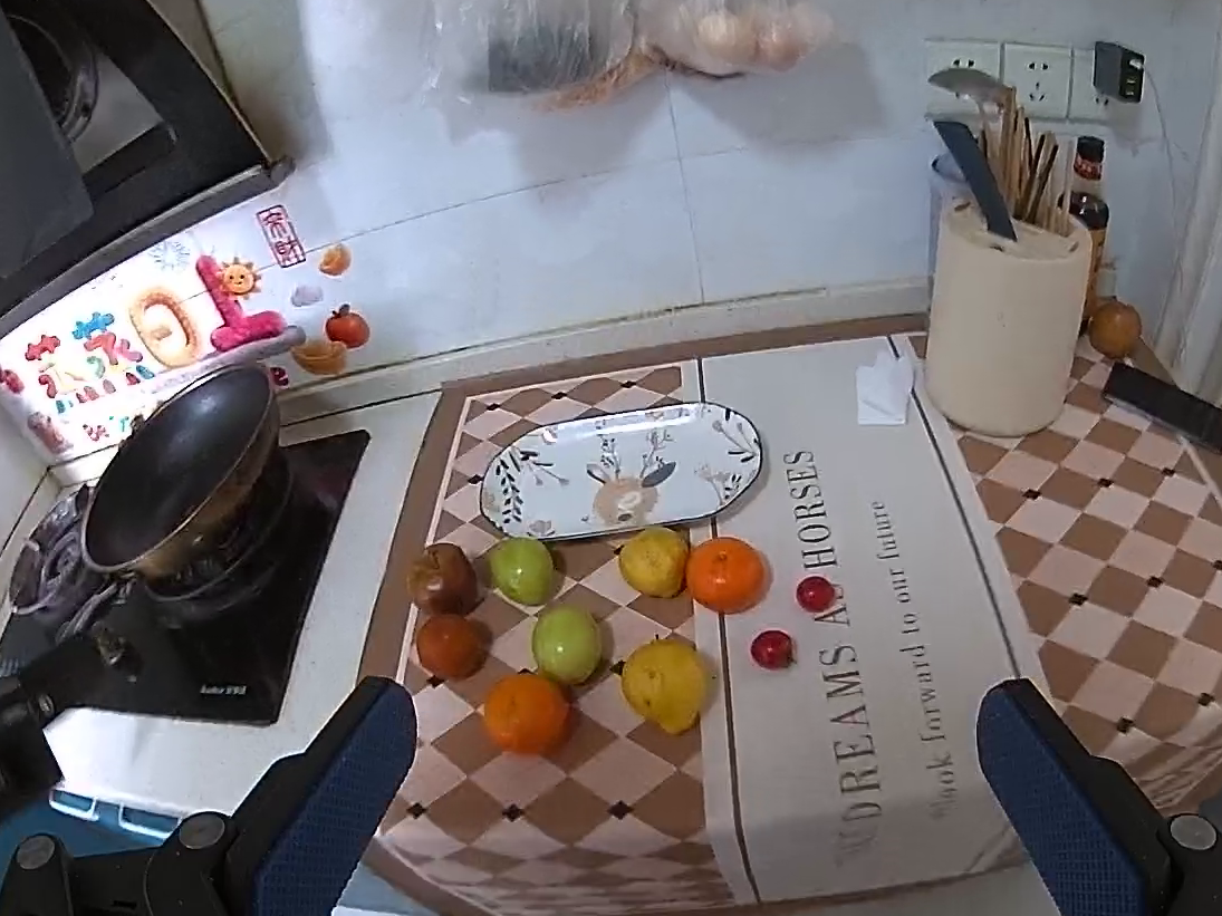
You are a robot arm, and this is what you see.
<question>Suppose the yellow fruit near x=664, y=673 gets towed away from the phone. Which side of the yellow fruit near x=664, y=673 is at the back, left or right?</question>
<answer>right</answer>
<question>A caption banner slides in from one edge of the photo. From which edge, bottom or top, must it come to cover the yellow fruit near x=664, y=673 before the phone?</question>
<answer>bottom</answer>
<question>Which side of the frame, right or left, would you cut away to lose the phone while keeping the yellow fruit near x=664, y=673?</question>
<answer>right</answer>
